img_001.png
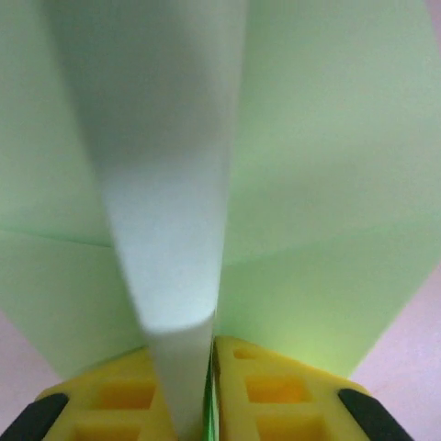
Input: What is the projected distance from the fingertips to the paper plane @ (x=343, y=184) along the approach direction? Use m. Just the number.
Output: 0.017
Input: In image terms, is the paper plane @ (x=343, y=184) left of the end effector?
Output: No
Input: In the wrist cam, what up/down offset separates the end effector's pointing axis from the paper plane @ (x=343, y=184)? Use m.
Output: up by 0.041
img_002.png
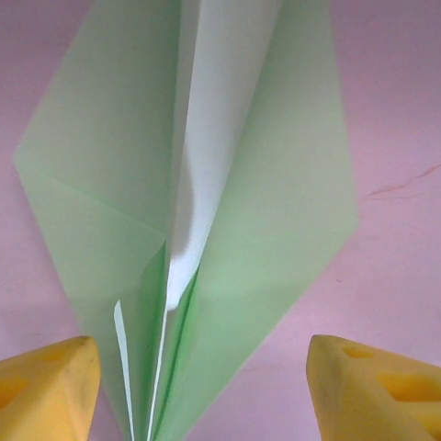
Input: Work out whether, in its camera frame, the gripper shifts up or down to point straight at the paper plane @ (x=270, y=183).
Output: up
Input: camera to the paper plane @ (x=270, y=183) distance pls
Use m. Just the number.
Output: 0.137
